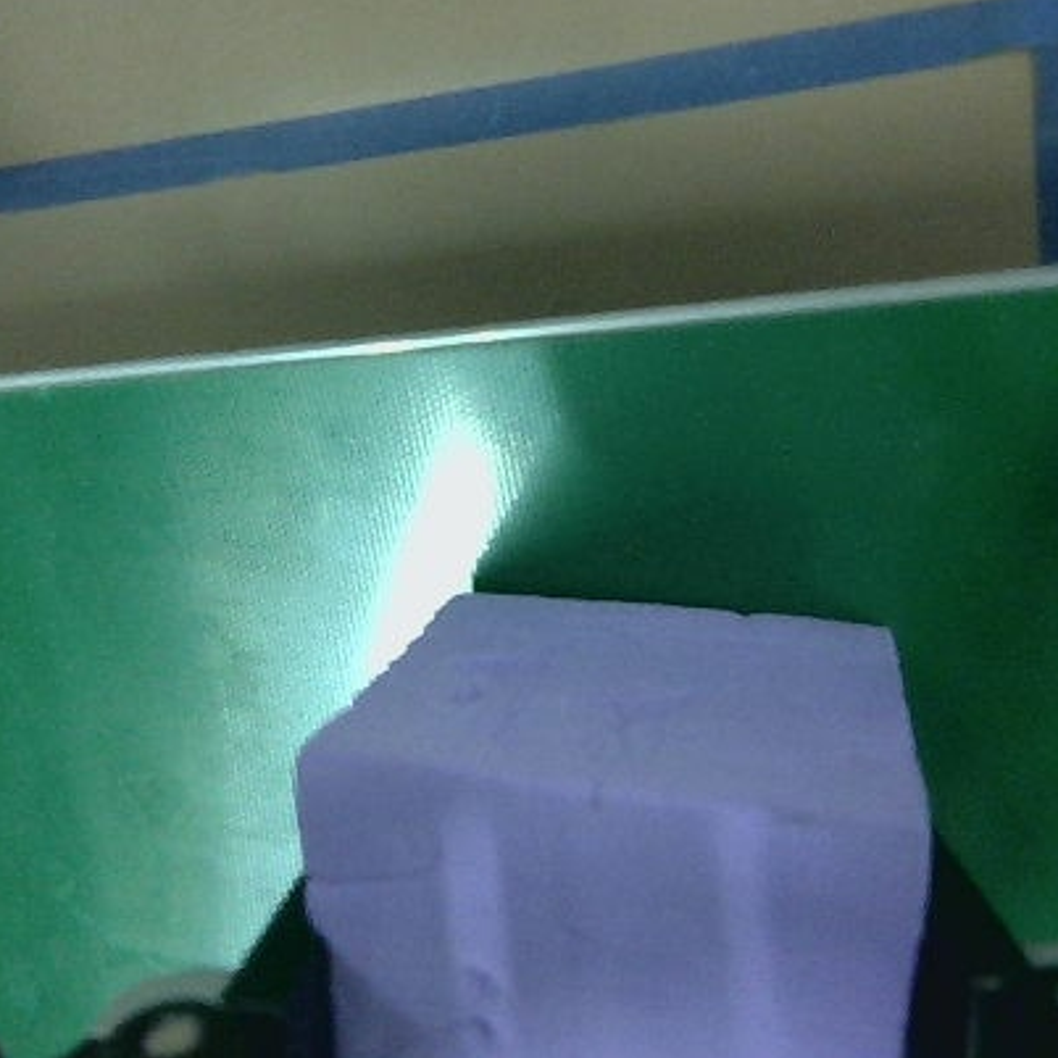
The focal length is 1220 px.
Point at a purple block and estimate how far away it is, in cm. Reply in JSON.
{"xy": [609, 830], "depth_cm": 11.9}
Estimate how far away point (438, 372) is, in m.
0.169
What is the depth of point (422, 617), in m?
0.176
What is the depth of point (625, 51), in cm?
22.4
